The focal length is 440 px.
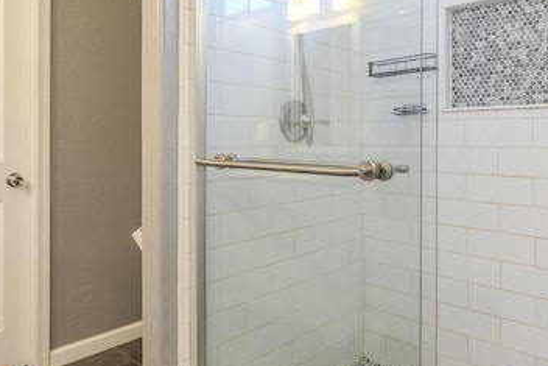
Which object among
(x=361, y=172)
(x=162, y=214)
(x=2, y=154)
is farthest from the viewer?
(x=2, y=154)

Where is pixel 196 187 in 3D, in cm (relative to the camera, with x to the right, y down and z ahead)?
(-25, 1, 145)

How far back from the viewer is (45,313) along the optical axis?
214 cm

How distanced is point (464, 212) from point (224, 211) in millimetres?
1058

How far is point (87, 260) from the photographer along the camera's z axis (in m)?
2.28

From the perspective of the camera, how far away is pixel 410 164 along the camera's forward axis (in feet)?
3.68

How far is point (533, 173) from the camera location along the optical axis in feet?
5.51

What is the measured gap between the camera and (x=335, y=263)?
1.50 metres

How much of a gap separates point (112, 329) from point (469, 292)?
177 centimetres

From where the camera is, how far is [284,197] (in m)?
1.48

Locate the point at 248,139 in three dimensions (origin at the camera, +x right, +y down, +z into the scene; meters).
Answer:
(-0.08, -0.15, 1.45)

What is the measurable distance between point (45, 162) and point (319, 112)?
140cm

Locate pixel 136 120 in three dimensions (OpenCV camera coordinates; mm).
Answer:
(-741, -347, 2380)

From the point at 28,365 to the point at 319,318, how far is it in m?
1.49

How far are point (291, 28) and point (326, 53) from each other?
0.51ft

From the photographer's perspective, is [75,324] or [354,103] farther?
[75,324]

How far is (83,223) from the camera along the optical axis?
2249 mm

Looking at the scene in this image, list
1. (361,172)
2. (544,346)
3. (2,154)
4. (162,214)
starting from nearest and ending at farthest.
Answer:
1. (361,172)
2. (162,214)
3. (544,346)
4. (2,154)

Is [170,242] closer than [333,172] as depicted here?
No

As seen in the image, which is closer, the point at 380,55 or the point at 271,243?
the point at 380,55

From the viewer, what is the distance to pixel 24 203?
2.10 metres

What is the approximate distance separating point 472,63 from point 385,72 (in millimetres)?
840

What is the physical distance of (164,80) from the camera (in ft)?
4.43
